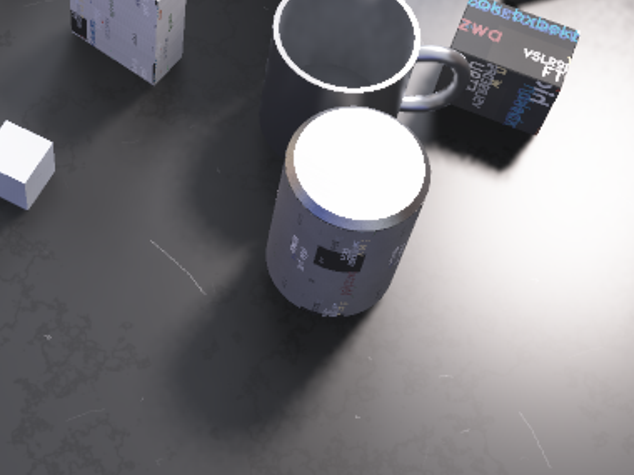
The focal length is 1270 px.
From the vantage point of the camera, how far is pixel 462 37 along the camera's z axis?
2.504 feet

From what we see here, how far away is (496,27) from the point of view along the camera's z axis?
2.526 feet

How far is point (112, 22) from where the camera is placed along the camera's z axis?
2.472 ft

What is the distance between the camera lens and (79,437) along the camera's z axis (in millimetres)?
670

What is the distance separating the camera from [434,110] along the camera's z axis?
2.622 ft

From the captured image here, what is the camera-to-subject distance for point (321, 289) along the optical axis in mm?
689

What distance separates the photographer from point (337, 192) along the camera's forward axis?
0.633 m
